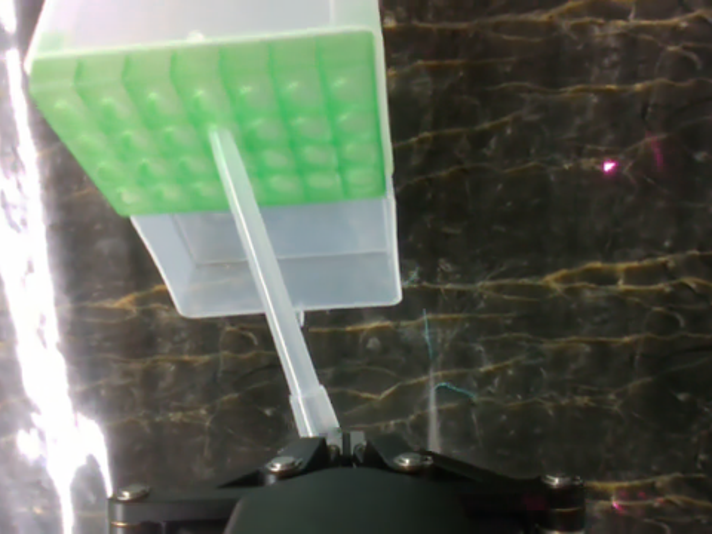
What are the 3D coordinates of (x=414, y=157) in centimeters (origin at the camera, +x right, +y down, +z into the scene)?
(3.3, -6.2, 37.8)

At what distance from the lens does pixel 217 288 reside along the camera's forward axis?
399 millimetres

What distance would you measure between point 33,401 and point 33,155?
0.159 metres

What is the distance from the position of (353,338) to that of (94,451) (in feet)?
0.622

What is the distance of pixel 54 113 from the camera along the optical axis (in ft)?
0.794

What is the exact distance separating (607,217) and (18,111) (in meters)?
0.340

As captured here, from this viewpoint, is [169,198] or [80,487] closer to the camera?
[169,198]

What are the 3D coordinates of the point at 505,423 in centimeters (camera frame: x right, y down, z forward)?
(9.4, 9.9, 42.3)

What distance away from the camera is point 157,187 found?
282mm

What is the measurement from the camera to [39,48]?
235 mm

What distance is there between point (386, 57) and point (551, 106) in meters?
0.094

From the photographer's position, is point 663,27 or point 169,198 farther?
point 663,27

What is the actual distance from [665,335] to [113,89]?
1.092ft

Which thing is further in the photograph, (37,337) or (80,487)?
(80,487)

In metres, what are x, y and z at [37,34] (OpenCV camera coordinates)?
(-0.113, -0.082, 0.238)

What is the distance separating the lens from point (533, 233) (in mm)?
387

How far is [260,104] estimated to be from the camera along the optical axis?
241 mm

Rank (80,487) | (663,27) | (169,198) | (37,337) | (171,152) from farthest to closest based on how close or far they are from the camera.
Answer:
1. (80,487)
2. (37,337)
3. (663,27)
4. (169,198)
5. (171,152)

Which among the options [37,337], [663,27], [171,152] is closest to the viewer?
[171,152]

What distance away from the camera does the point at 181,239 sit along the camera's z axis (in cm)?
38.4

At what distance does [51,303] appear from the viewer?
41.4cm

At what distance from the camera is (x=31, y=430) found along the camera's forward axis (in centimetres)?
44.1

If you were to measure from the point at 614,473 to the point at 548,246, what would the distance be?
0.519 feet
